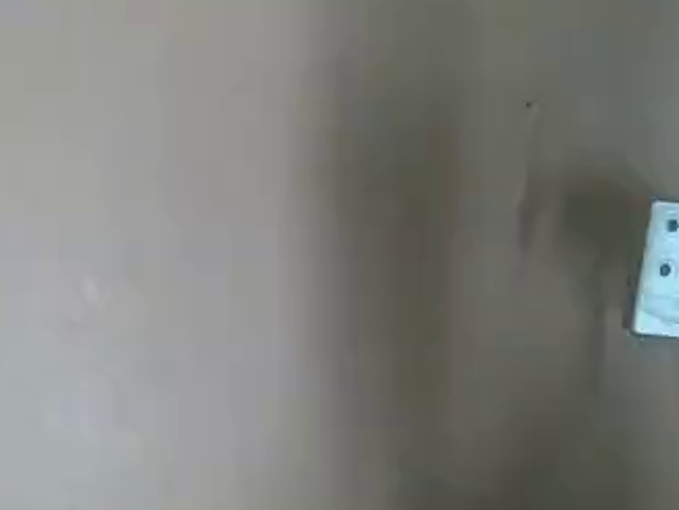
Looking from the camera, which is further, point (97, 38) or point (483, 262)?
point (483, 262)

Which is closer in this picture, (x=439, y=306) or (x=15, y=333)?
(x=15, y=333)

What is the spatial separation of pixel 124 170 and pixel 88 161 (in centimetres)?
2.6

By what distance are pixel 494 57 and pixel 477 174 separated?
8.4cm

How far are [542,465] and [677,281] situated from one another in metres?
0.170

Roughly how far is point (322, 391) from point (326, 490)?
0.078 m

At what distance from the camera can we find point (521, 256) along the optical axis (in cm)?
62.8

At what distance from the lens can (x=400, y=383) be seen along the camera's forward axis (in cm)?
62.3

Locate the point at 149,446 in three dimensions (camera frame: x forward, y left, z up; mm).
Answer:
(599, 145, -146)

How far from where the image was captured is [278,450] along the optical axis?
614mm

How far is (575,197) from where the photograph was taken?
2.065ft

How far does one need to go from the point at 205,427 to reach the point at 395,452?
0.148 meters

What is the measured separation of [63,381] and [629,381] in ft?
1.417

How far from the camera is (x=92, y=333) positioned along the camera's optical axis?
0.585 metres

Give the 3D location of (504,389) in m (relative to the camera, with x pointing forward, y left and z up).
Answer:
(0.635, -0.124, -0.104)

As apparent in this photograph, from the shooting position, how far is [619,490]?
0.656 meters

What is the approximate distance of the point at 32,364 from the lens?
22.85 inches

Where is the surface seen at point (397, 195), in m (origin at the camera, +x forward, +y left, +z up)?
(0.610, -0.041, 0.043)

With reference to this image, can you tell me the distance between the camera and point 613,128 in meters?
0.629

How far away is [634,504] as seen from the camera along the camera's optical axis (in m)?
0.659
